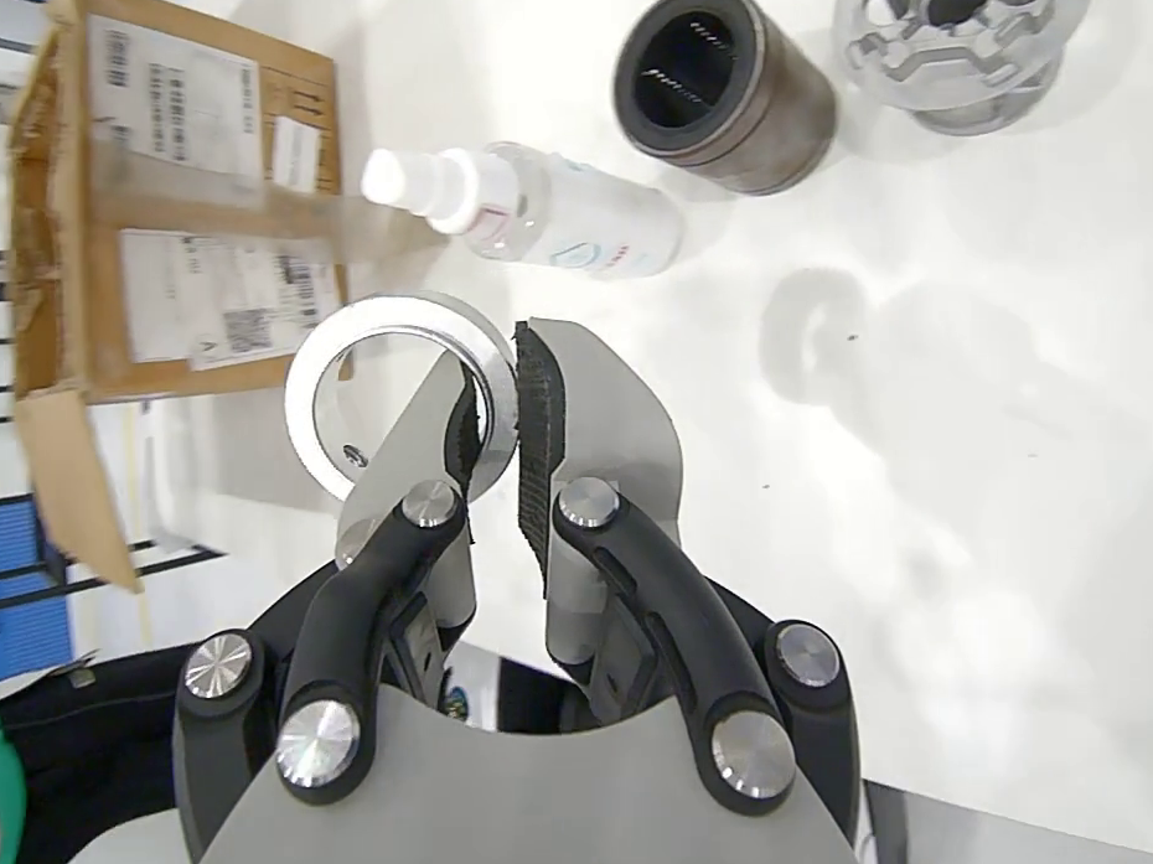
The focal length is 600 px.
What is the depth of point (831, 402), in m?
0.21
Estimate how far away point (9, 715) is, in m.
0.77
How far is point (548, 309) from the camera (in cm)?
30.7
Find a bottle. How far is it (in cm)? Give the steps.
Position in the image: (542, 213)
Edges: (507, 263), (539, 152)
Size in the image = √((539 - 507)² + (263 - 152)²) = 116 px
Real size ≈ 3.7 cm
Depth = focal length × real size / size in the image = 600 × 3.7 / 116 = 19.1 cm
